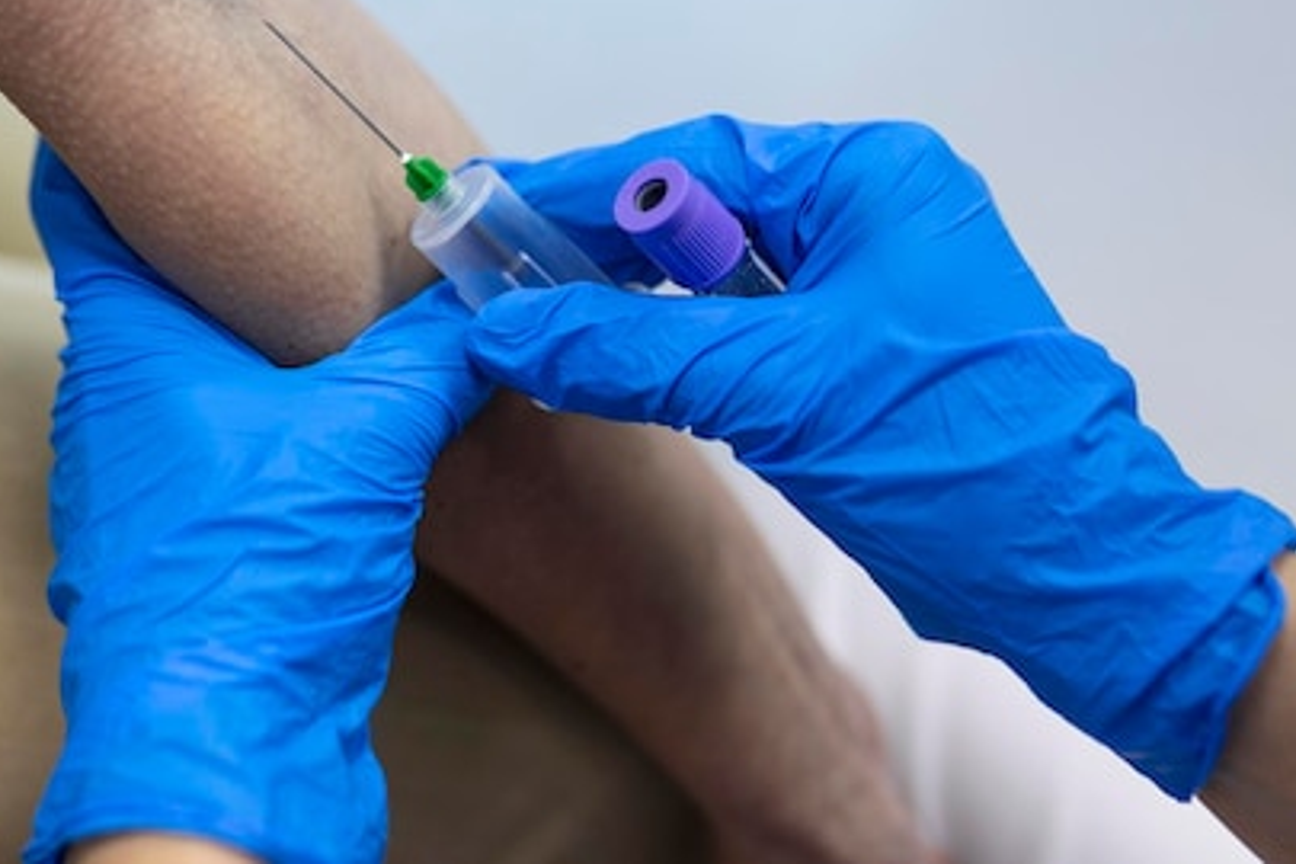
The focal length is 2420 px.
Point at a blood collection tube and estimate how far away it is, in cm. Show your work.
Location: (689, 232)
Edge pixels: (625, 180), (779, 292)
Apparent size = √((779 − 625)² + (292 − 180)²) = 190 px
Real size ≈ 3.8 cm
Depth = focal length × real size ÷ apparent size = 2420 × 3.8 ÷ 190 = 48.4 cm
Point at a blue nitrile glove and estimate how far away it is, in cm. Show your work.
Location: (920, 420)
Edge pixels: (561, 158), (1252, 670)
Apparent size = √((1252 − 561)² + (670 − 158)²) = 860 px
Real size ≈ 16.6 cm
Depth = focal length × real size ÷ apparent size = 2420 × 16.6 ÷ 860 = 46.7 cm
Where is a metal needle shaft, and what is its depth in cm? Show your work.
Location: (337, 91)
Edge pixels: (264, 20), (408, 158)
Apparent size = √((408 − 264)² + (158 − 20)²) = 199 px
Real size ≈ 4.3 cm
Depth = focal length × real size ÷ apparent size = 2420 × 4.3 ÷ 199 = 52.3 cm
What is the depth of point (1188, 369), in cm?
65.1
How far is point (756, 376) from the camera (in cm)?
46.8
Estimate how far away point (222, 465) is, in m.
0.47
